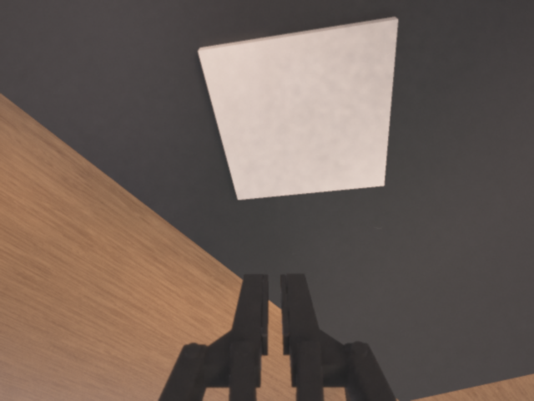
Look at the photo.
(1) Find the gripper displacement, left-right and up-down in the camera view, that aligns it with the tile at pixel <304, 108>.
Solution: right: 1.6 centimetres, up: 6.2 centimetres
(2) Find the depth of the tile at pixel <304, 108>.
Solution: 16.9 centimetres
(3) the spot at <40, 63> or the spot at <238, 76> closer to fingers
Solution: the spot at <238, 76>
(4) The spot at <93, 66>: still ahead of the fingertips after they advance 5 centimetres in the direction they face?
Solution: yes
